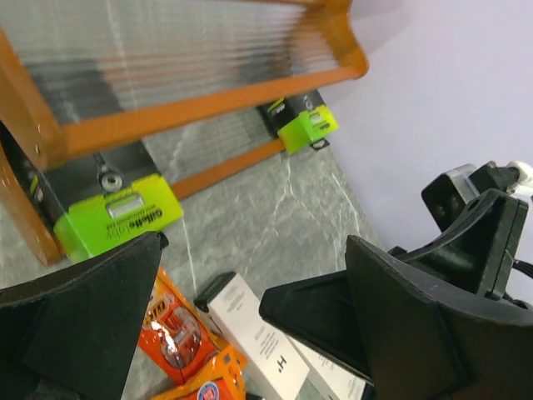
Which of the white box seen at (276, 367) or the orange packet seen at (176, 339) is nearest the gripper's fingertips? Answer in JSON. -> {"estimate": "orange packet"}
